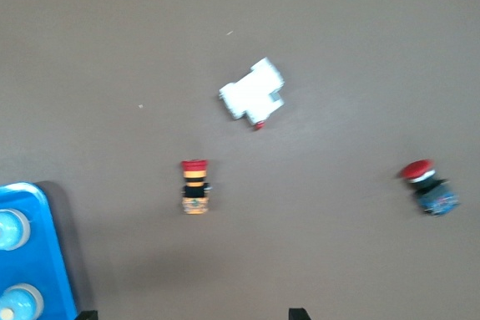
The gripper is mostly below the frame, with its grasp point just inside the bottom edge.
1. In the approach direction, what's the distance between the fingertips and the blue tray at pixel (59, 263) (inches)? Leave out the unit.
12.2
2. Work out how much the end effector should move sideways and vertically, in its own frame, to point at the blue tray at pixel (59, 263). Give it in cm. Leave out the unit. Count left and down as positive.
21.7, 7.4
